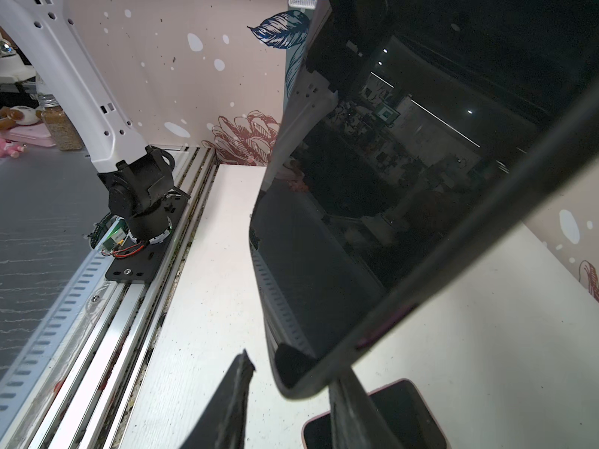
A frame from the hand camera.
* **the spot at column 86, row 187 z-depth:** 21 in
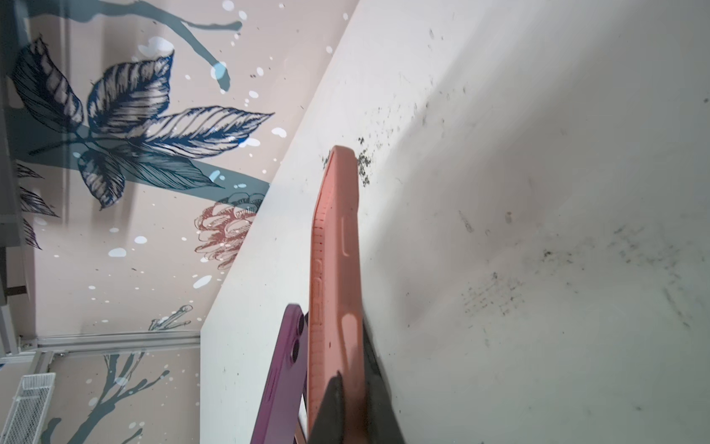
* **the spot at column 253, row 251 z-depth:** 25 in
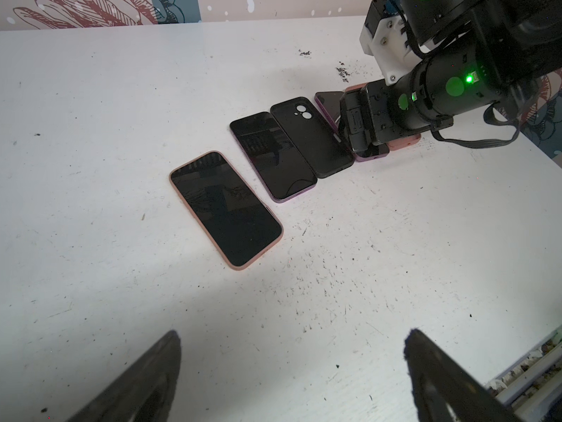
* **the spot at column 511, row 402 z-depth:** 9 in
